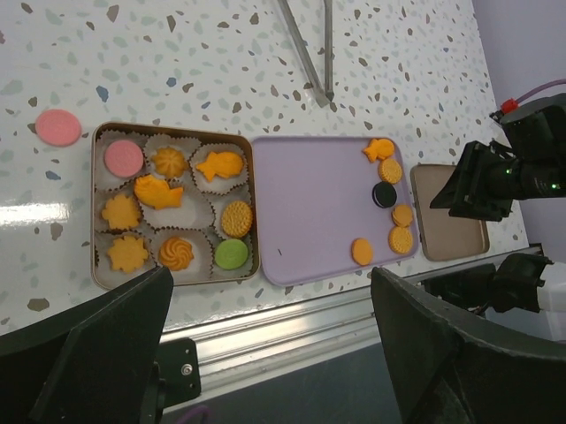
**Question:** True or false: from the camera, it is false that the black disc at pixel [384, 194] is right of the orange fish at pixel [225, 163]?
[A] true [B] false
**Answer:** B

**Question:** To keep a tool well away from the black disc at pixel [384, 194], on which side of the orange fish at pixel [225, 163] should it wait, left or right in the image?
[A] right [B] left
**Answer:** B

**Question:** Which way does the swirl at pixel [175, 252] travel if it's shoved outward, away from the photo's middle, left or right?
[A] left [B] right
**Answer:** A

**Question:** When swapping the orange cookie at pixel [363, 252] and the swirl at pixel [175, 252], which object travels toward the right of the frame: the swirl at pixel [175, 252] or the orange cookie at pixel [363, 252]?
[A] the orange cookie [B] the swirl
**Answer:** B

